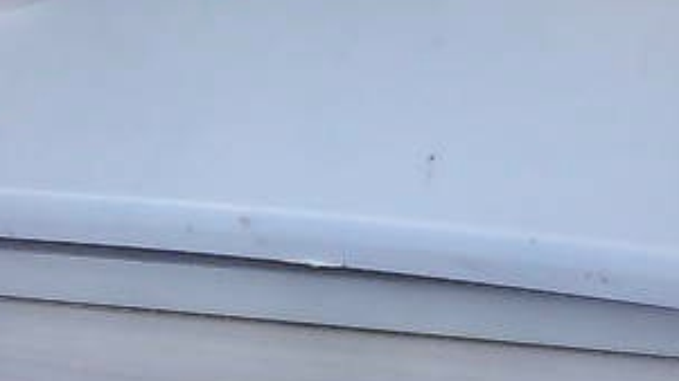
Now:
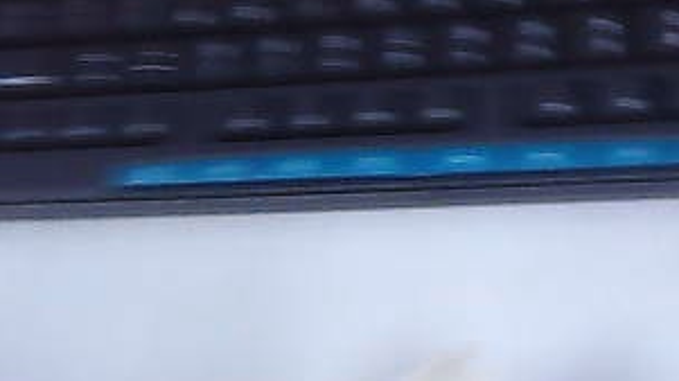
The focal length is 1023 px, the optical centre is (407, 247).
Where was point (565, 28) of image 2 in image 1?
out of view
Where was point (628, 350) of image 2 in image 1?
out of view
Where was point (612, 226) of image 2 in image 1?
out of view
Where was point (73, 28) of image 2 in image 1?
out of view
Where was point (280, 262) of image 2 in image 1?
out of view
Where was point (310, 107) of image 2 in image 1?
out of view
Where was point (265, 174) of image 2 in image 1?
out of view
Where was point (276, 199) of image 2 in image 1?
out of view
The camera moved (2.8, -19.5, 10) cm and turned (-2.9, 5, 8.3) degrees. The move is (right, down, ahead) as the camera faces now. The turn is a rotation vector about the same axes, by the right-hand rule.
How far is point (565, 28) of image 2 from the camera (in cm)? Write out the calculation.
In image 1: out of view, so can't triangulate
Estimated depth ≈ 28.9 cm
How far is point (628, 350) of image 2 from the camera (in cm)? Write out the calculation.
In image 1: out of view, so can't triangulate
Estimated depth ≈ 25.1 cm
